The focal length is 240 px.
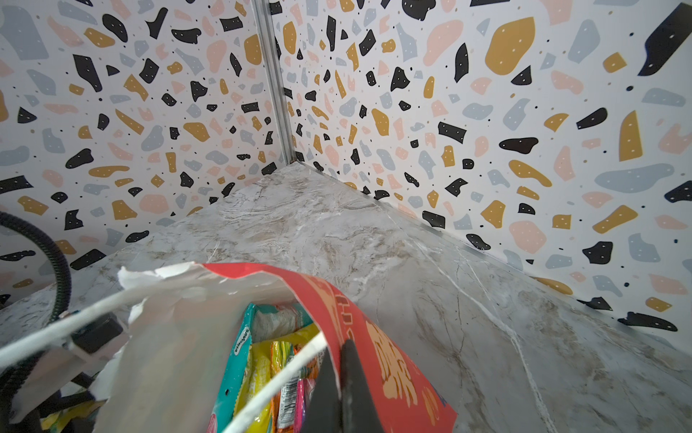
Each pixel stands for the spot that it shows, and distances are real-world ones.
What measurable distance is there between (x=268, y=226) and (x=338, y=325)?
20.32 inches

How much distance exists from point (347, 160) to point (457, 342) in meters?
0.479

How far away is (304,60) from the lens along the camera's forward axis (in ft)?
2.042

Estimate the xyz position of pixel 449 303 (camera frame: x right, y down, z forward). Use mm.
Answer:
(184, 142, 413)

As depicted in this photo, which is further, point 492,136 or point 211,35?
point 211,35

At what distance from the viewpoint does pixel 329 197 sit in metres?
0.655

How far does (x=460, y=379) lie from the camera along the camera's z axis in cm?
32.9

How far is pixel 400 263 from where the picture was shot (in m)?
0.480

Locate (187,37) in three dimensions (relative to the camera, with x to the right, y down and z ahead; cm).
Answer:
(-34.9, -37.8, 55.4)

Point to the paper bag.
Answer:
[396,367]

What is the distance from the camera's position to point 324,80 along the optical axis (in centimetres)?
60.6

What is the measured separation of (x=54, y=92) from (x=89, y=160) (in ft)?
0.401

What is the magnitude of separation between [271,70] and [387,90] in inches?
15.01

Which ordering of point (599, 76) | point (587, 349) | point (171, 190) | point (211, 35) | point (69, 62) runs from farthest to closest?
point (171, 190)
point (211, 35)
point (69, 62)
point (587, 349)
point (599, 76)

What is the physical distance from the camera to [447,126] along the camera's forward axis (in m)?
0.455

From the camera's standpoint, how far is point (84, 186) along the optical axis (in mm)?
522

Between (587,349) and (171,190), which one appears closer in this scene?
(587,349)

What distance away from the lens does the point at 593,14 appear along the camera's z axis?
284 mm
